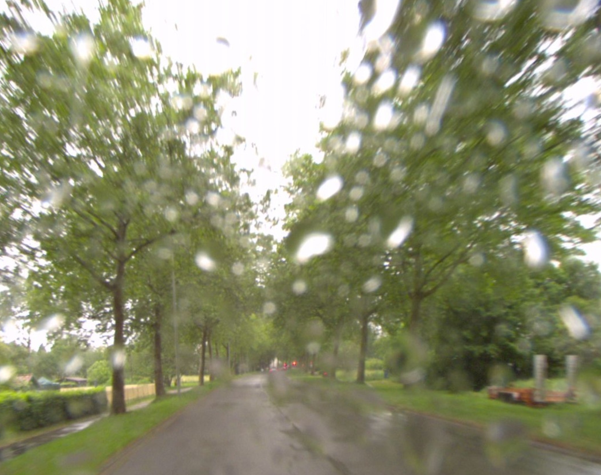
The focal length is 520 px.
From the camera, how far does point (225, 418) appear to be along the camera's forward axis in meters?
16.7

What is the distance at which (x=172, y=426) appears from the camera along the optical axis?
47.2ft

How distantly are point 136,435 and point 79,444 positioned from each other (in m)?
1.57

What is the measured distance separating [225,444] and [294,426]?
11.1 feet

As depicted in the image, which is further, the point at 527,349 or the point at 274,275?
the point at 274,275

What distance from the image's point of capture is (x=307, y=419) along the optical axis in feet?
50.5

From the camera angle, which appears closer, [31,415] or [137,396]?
[31,415]

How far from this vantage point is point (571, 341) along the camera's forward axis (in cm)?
3721

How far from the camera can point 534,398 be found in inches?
982

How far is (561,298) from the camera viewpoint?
4474 centimetres

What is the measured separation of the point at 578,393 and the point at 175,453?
21.8 metres

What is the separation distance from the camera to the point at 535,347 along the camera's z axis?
1478 inches

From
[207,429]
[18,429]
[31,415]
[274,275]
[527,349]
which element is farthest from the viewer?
[274,275]

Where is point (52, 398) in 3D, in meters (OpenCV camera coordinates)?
(-14.04, 8.70, 26.67)

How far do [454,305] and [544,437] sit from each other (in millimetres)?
30346

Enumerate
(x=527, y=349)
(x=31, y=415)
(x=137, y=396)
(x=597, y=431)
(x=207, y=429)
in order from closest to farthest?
(x=597, y=431), (x=207, y=429), (x=31, y=415), (x=527, y=349), (x=137, y=396)

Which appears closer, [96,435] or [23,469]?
[23,469]

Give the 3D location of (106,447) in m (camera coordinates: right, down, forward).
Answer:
(-4.12, 4.29, 9.92)

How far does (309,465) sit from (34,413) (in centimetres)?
2177

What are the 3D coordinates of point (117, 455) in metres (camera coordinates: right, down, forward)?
(-3.54, 4.05, 9.01)

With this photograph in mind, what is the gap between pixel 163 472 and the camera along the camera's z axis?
7780mm

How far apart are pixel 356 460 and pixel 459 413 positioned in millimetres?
6064

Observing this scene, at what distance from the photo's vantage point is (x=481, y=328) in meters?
40.3
